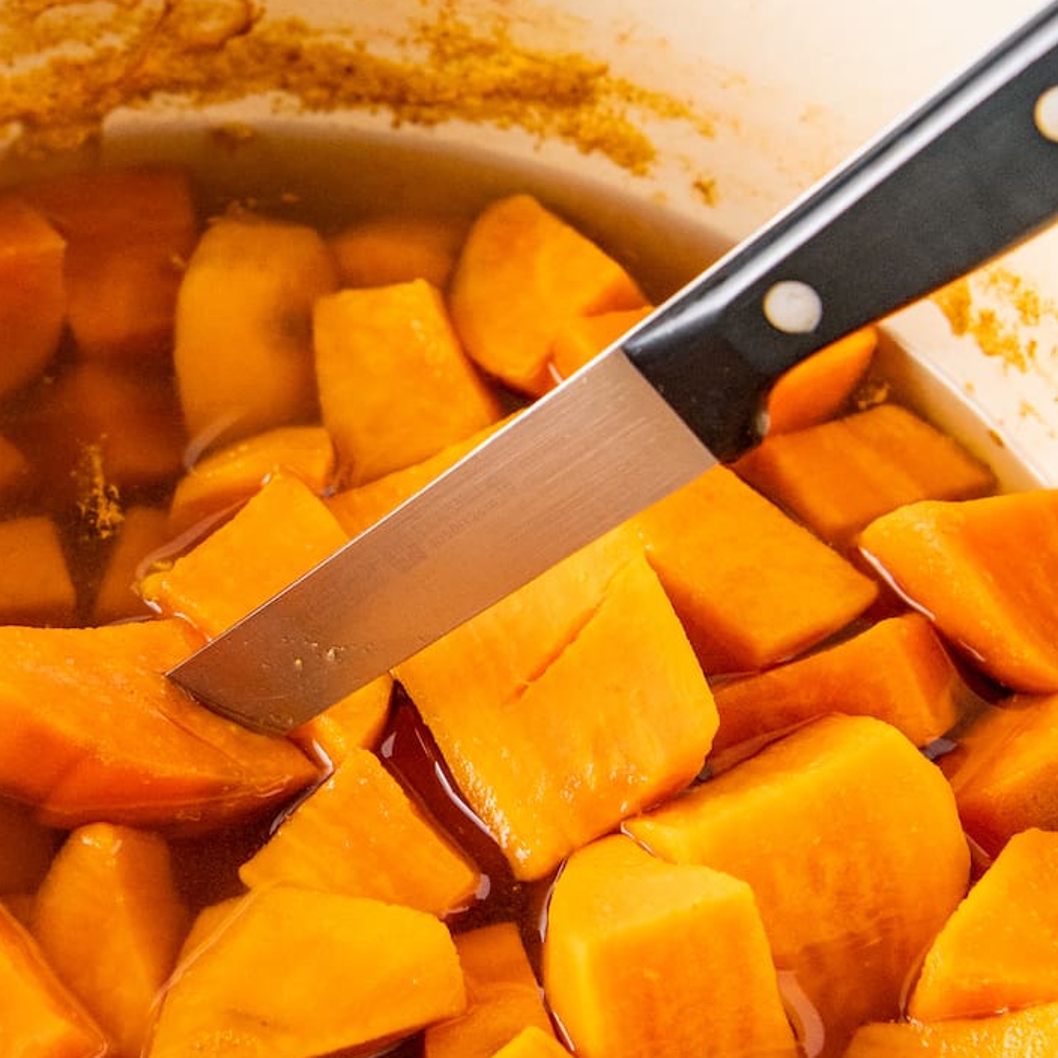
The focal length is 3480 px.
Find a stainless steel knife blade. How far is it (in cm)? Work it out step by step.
Location: (453, 547)
Endpoints: (209, 710), (669, 406)
Span in the image = √((669 - 209)² + (710 - 406)²) = 551 px
Real span ≈ 7.2 cm
Distance from the camera = focal length · real span / span in the image = 3480 · 7.2 / 551 = 45.5 cm
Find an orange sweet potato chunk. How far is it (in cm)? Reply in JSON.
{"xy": [90, 728], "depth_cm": 48.5}
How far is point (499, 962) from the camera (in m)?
0.473
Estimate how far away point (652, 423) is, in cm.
42.3
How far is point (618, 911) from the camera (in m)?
0.463
